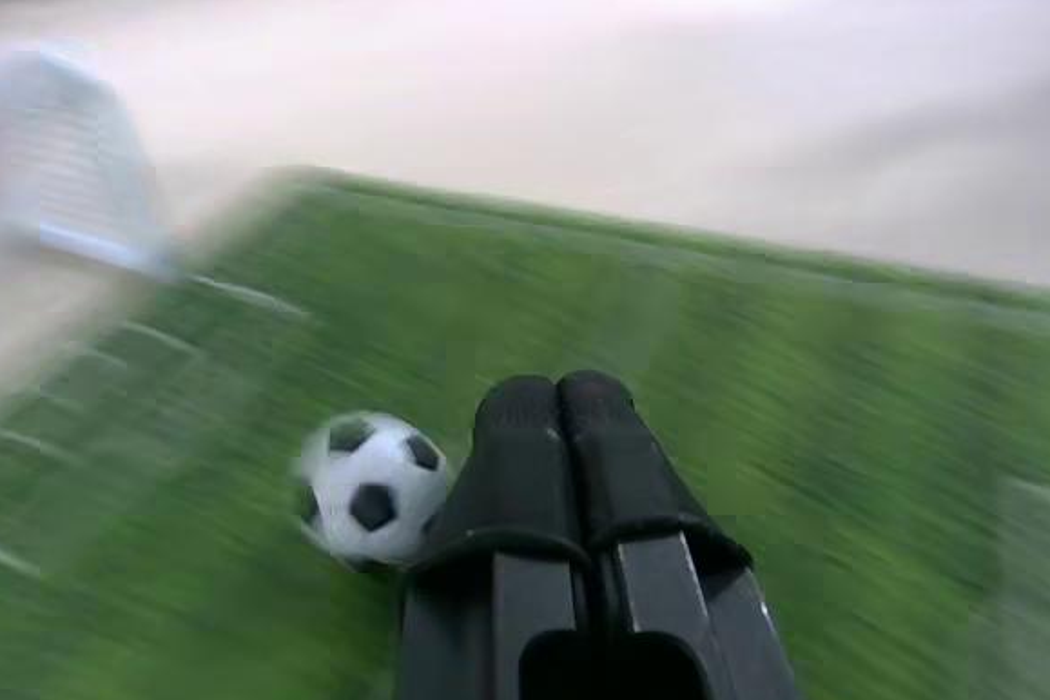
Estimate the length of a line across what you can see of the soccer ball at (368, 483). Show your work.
Physical size ~ 2.4 cm
Opposite edges: (334, 553), (400, 420)
Apparent size = sqrt((400 - 334)**2 + (553 - 420)**2) = 148 px
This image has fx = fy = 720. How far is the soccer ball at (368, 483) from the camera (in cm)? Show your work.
Distance = focal length * physical size / apparent size = 720 * 2.4 / 148 = 11.7 cm
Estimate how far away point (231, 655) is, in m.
0.11
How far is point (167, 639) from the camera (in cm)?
11.4
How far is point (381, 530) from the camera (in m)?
0.11
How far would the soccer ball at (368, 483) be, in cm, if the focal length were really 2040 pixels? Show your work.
Distance = focal length * physical size / apparent size = 2040 * 2.4 / 148 = 33.1 cm
